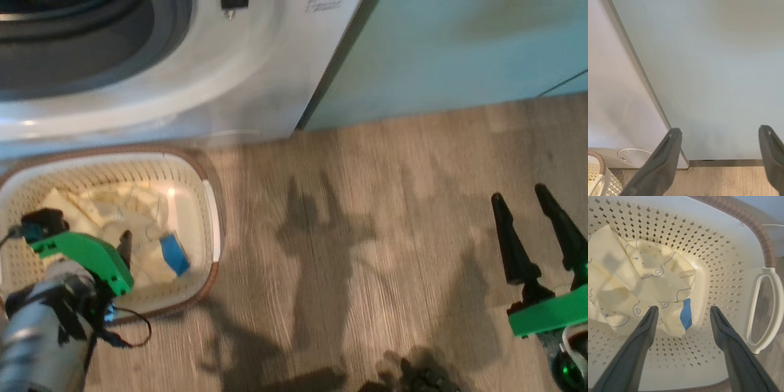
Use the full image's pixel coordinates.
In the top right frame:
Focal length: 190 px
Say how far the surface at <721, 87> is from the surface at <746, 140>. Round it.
16 centimeters.

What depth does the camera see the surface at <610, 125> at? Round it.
40 centimeters.

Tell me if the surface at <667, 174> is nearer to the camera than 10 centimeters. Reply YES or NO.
YES.

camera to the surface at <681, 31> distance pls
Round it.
23 centimeters.

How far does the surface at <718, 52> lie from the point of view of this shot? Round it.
24 centimeters.

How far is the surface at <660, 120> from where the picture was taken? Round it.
36 centimeters.

